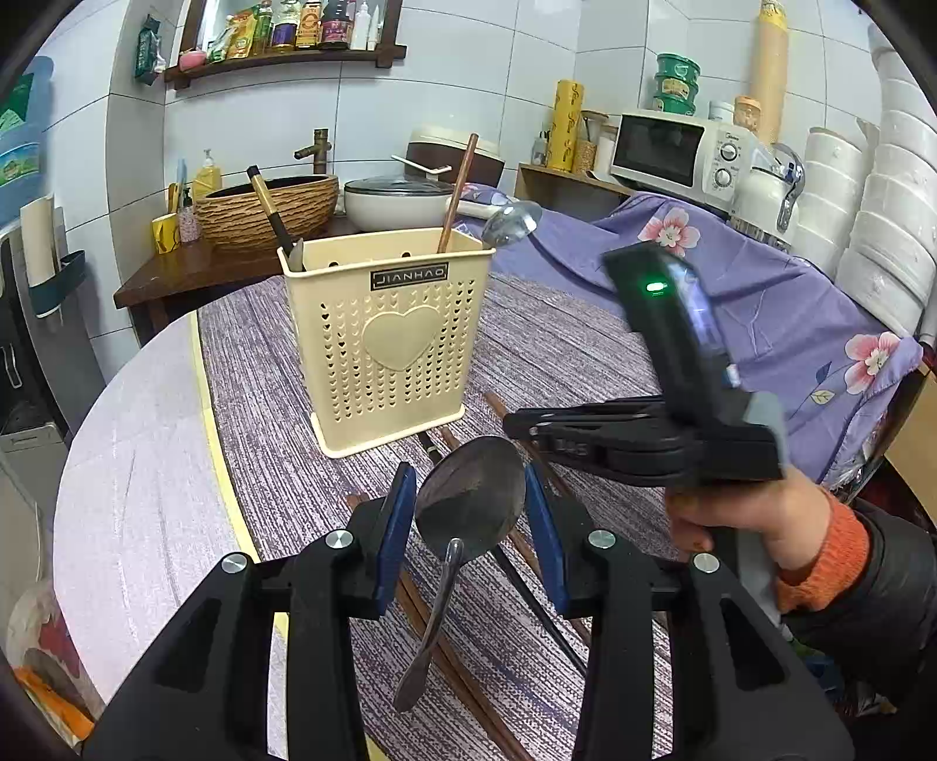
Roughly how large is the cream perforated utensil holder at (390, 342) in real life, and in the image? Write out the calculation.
Actual size ≈ 16.6 cm
Edge pixels: (382, 232), (421, 430)
Apparent size = √((421 − 382)² + (430 − 232)²) = 202 px
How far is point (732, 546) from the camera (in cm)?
12.4
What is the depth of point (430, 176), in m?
0.815
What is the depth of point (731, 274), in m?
0.581
